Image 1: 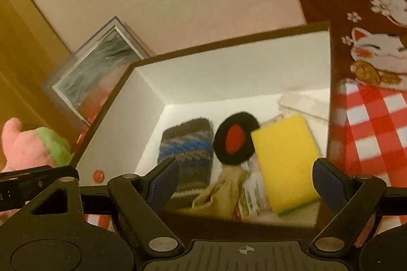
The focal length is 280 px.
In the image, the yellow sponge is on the right.
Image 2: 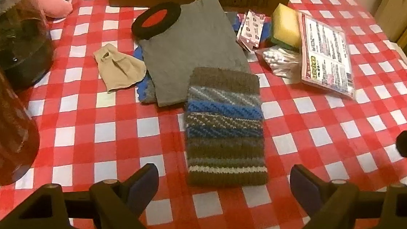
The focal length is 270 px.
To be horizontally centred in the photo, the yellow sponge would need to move left.
